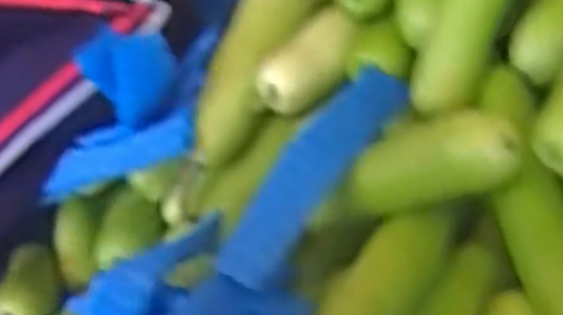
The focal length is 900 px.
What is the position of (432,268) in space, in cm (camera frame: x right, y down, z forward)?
(12.0, 8.9, 71.1)

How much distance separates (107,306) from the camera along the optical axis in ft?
2.420

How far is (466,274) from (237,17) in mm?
376

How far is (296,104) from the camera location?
83.3 centimetres

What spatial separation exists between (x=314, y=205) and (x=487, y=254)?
14.4 centimetres

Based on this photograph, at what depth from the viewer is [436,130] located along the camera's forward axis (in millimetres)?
688

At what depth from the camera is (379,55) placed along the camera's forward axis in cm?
83.8

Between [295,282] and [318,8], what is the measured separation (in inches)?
11.91

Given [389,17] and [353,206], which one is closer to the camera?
[353,206]

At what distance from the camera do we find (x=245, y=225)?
727 mm

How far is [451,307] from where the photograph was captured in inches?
27.30

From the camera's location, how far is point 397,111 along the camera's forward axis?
75.9cm

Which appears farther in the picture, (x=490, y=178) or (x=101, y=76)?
(x=101, y=76)

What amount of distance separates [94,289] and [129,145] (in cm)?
16.2

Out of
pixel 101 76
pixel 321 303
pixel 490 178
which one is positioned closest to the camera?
pixel 490 178

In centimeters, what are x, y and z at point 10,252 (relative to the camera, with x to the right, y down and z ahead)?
(-26.7, 9.4, 92.0)

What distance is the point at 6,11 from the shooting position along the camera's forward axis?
0.793 m

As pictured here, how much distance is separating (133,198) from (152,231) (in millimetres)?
39

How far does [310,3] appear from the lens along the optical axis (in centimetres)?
91.3

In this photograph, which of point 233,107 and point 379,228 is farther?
point 233,107

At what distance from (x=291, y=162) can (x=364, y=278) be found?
11.1 centimetres

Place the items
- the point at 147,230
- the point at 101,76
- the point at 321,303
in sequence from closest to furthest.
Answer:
the point at 321,303 < the point at 101,76 < the point at 147,230

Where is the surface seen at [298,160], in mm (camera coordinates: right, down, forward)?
(14, 3, 725)
